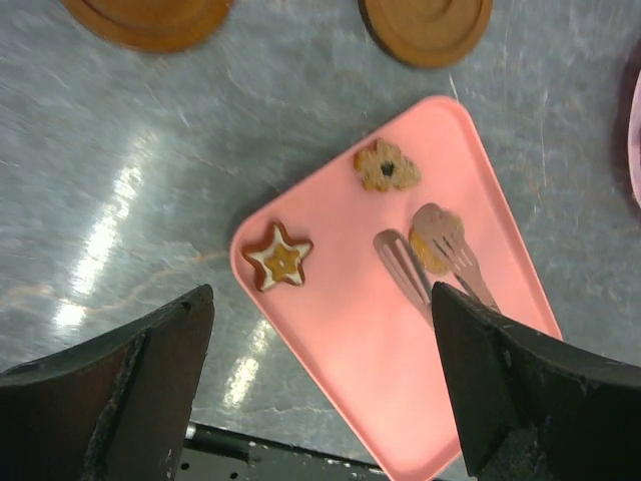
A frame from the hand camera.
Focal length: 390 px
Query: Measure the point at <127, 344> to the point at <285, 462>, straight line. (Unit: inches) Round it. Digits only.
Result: 12
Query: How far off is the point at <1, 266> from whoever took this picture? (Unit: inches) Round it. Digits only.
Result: 9
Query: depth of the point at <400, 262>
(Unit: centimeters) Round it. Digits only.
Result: 33
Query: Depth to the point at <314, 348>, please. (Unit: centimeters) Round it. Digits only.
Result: 32
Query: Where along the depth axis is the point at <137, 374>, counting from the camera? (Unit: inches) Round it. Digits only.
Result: 4
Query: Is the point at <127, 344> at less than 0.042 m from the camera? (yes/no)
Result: No.
